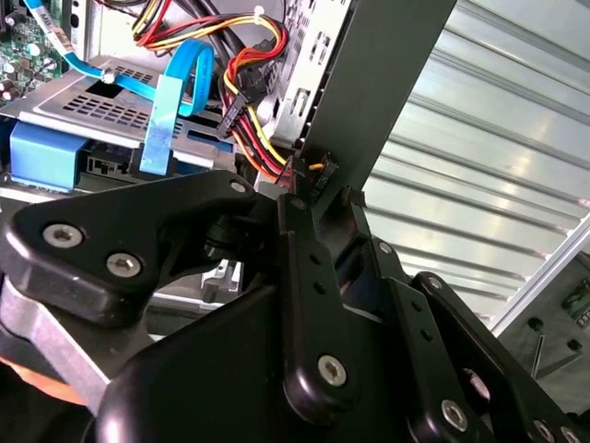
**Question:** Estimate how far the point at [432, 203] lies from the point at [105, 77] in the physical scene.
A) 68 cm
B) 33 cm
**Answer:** B)

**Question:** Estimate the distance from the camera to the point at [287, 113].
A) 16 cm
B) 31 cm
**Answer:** A)

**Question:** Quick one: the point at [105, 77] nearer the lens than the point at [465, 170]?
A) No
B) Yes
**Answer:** B)

